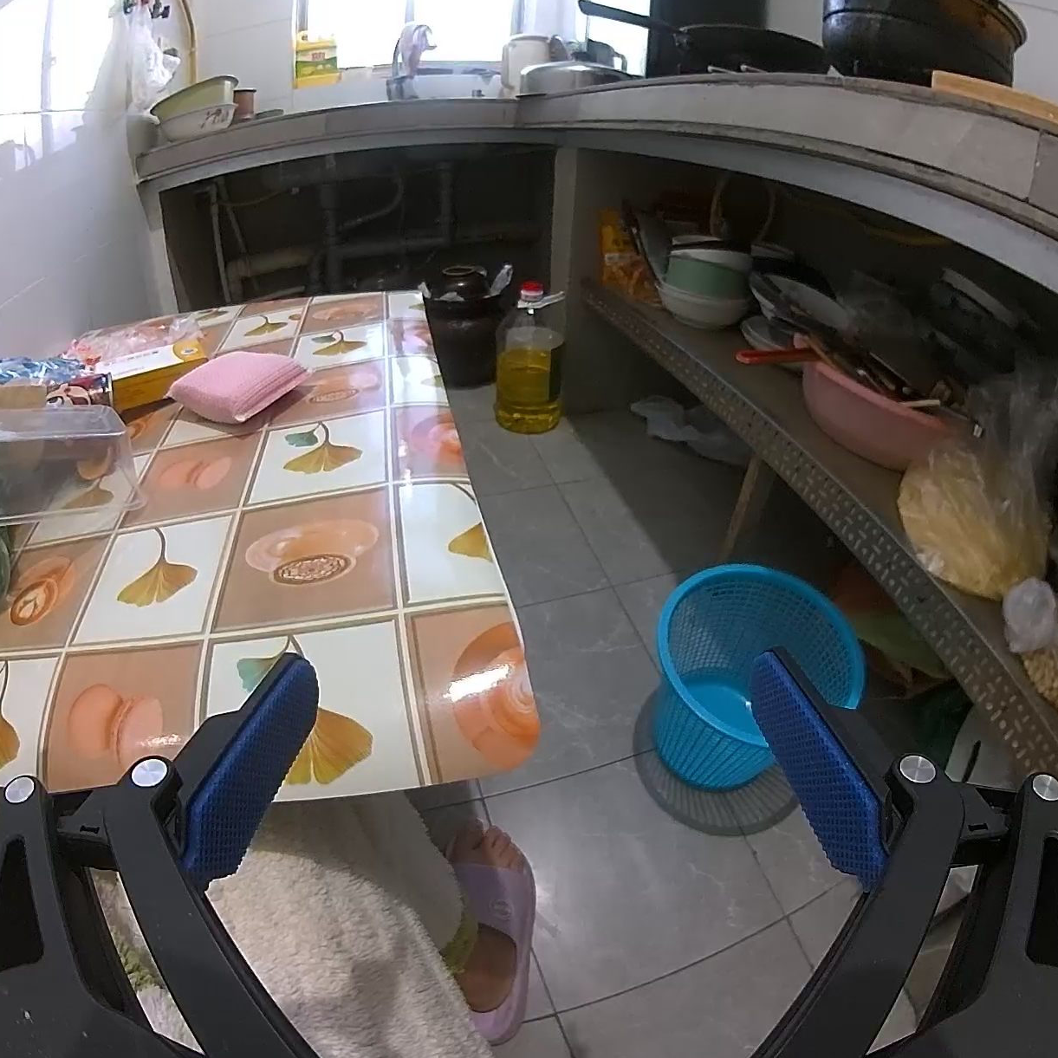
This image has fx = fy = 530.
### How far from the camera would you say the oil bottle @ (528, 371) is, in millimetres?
I'd estimate 1198 millimetres.

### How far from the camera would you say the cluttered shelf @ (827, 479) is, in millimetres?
I'd estimate 552 millimetres.

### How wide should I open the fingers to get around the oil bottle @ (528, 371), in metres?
About 0.149 metres, judging by the image.

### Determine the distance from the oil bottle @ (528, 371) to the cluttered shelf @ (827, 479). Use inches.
That's roughly 31.2 inches.

